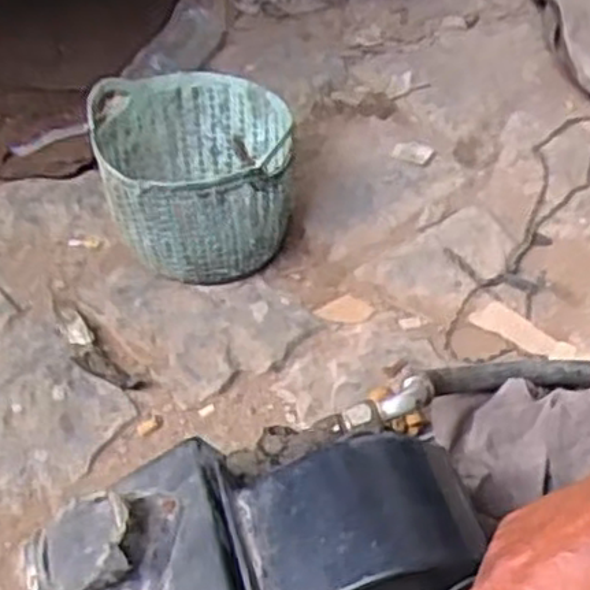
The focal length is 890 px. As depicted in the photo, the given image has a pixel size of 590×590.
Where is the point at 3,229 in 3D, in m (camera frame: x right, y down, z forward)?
(-0.273, -0.055, 0.936)

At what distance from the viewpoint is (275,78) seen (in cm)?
112.0

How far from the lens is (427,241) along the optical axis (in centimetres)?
91.8

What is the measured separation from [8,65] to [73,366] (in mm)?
436

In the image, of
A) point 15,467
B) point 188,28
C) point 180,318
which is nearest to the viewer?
point 15,467

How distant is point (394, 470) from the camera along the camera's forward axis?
0.525m

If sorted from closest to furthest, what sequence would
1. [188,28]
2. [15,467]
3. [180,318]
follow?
[15,467] → [180,318] → [188,28]

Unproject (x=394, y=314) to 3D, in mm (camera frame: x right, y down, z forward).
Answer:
(97, 19, 862)

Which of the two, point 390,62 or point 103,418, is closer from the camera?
point 103,418

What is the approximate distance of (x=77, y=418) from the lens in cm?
77.0

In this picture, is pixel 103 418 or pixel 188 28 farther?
pixel 188 28

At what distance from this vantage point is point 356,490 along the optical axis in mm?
516

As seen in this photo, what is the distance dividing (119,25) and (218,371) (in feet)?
1.739

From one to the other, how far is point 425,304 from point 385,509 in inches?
15.22

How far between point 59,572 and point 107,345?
34.3cm

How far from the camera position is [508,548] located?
434mm

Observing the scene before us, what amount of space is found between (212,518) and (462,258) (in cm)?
46.3

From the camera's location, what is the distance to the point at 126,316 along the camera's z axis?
2.808ft

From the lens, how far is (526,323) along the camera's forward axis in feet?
2.746

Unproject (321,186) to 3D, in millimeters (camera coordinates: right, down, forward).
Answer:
(32, -112, 997)

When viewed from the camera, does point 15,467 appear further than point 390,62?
No

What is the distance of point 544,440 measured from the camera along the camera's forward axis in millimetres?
661

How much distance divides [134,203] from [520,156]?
0.438 m
